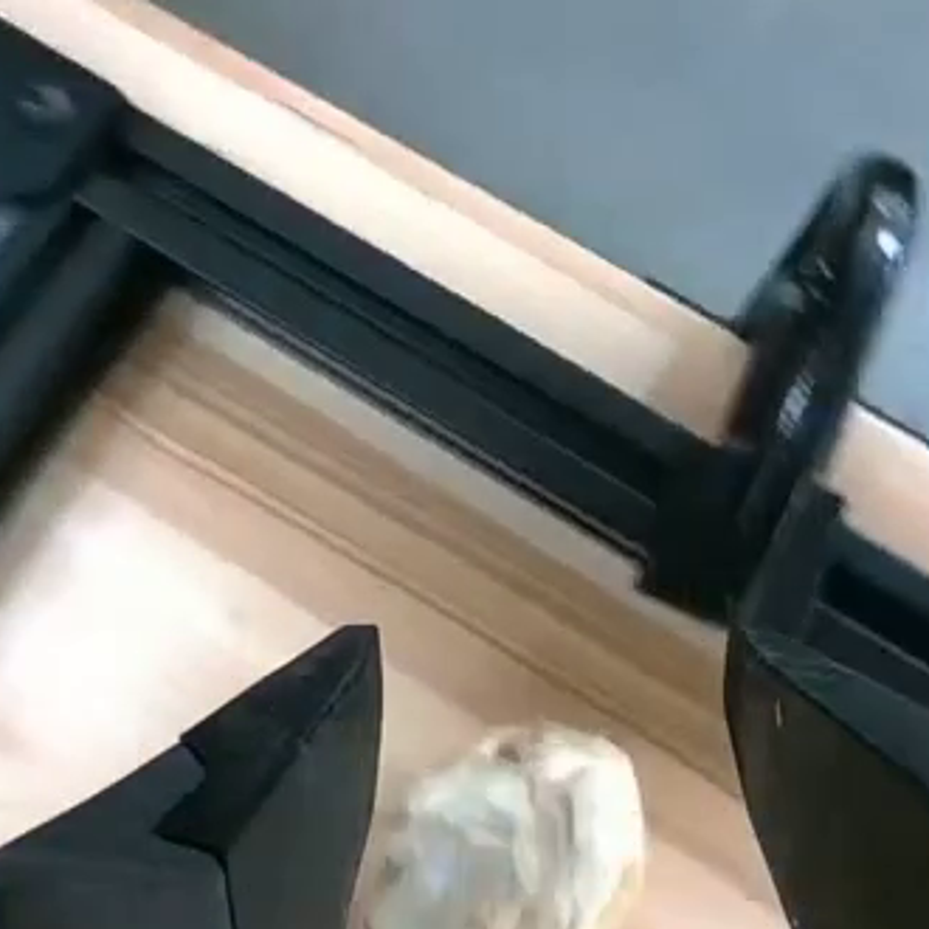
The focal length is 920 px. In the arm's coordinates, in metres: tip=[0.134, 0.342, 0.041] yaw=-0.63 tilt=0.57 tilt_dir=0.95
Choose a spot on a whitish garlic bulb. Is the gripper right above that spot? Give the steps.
Whitish garlic bulb: pixel (561, 806)
Where the gripper would land: (543, 689)
Error right in the picture ~ 0.001 m
Error up in the picture ~ -0.019 m
Picture right, in the arm's axes = (cos(yaw), sin(yaw)) = (cos(-0.63), sin(-0.63)) = (0.808, -0.589)
Picture up, in the arm's axes = (-sin(yaw), cos(yaw)) = (0.589, 0.808)
Move = error right * picture right + error up * picture up = 0.001 * (0.808, -0.589) + (-0.019) * (0.589, 0.808) = (-0.010, -0.016) m
Goal = tip + move = (0.134, 0.342) + (-0.010, -0.016) = (0.124, 0.326) m
Length of the move = sqrt((-0.010)**2 + (-0.016)**2) = 0.019 m
Lined up (within 0.02 m)? 0.019 < 0.02, so yes
